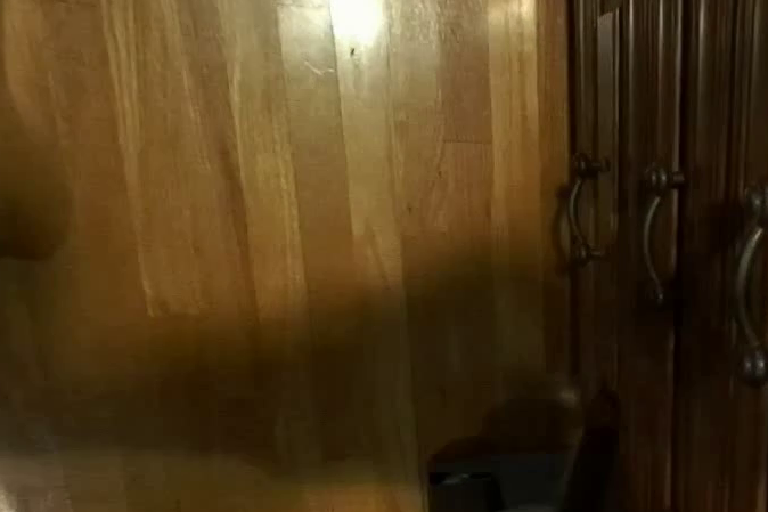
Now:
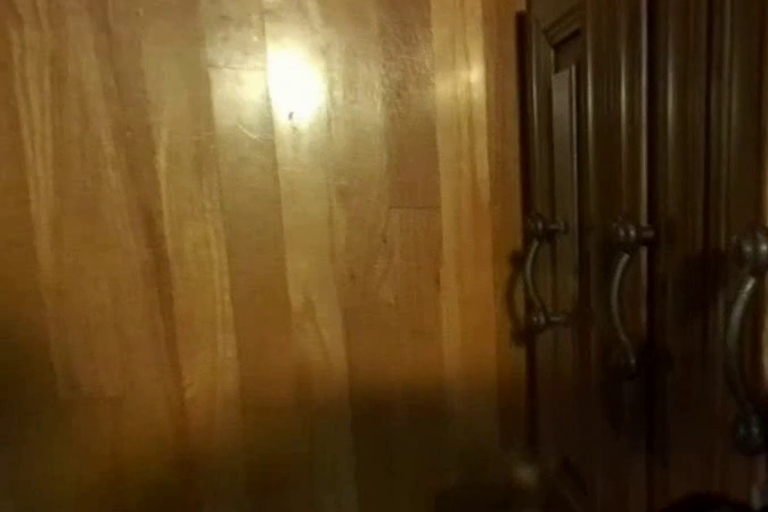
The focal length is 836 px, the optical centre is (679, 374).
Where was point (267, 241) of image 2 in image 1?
[331, 172]
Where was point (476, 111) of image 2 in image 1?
[527, 47]
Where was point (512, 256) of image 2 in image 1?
[558, 189]
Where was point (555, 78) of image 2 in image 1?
[600, 20]
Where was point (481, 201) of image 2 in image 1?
[530, 136]
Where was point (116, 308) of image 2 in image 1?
[196, 233]
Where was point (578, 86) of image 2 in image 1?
[620, 30]
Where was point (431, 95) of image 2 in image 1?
[484, 31]
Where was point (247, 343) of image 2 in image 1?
[314, 269]
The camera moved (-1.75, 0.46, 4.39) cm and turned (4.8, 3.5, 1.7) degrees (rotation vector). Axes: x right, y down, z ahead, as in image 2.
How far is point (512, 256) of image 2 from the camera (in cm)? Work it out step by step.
Match in image 1: (558, 189)
Lens distortion: small
Without the rotation = (558, 189) rotated by (-4.8, -3.5, -1.7) degrees = (503, 264)
Parallax in x = 503 − 512 = -9 px, too small to triangulate
Depth by eye ≈ 92.0 cm
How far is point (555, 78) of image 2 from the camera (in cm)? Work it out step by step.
Match in image 1: (600, 20)
Lens distortion: small
Without the rotation = (600, 20) rotated by (-4.8, -3.5, -1.7) degrees = (542, 101)
Parallax in y = 101 − 78 = 23 px
Pixels from centre = 101 − 374 = -273 px
Depth = (focal length × move down − pixels from centre × move ahead) / parallax = (836 × 0.46 − (-273) × 4.39) / 23 = (384.56 − (-1198.47)) / 23 = 1583.03 / 23 = 68.8 cm
